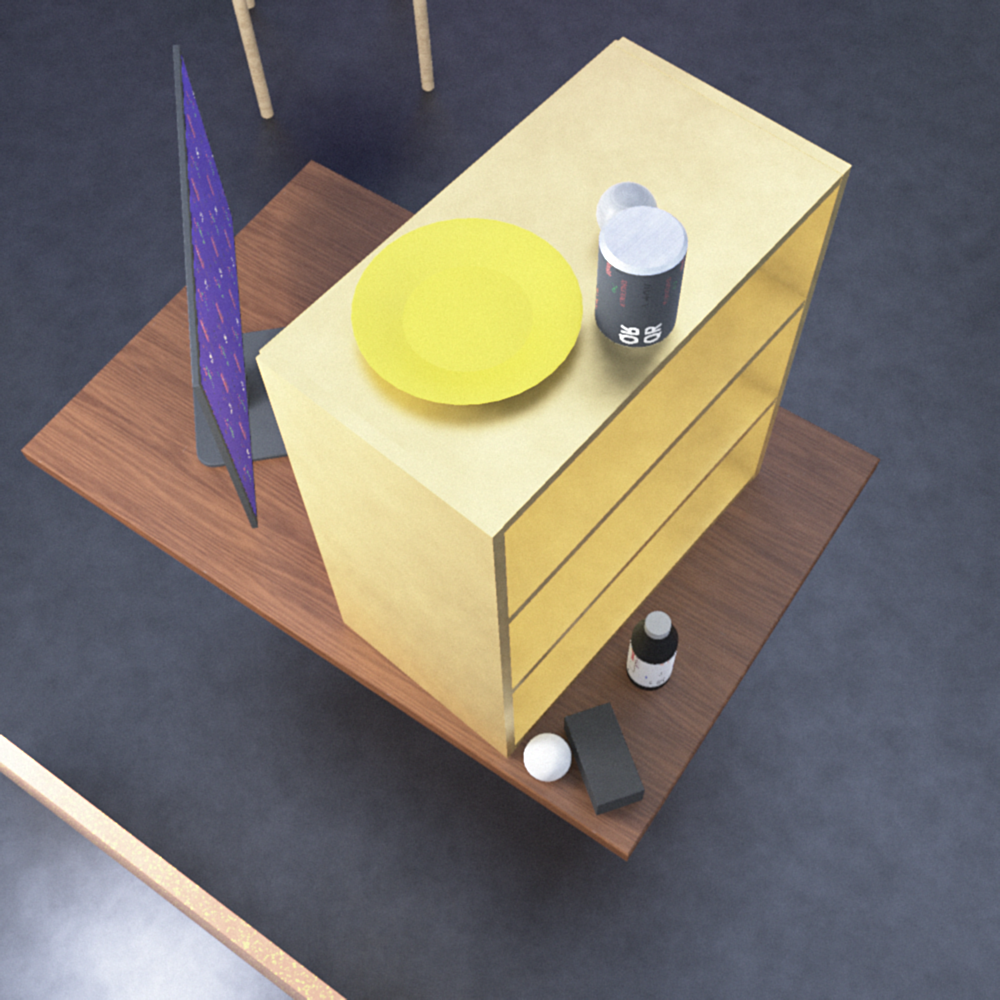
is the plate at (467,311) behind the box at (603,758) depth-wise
no
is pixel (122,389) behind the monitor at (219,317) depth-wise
yes
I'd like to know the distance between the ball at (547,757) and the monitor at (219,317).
Roughly 2.2 feet.
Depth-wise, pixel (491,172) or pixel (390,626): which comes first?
I'd say pixel (491,172).
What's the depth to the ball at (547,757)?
The depth is 5.0 feet.
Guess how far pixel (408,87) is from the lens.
Its depth is about 9.8 feet.
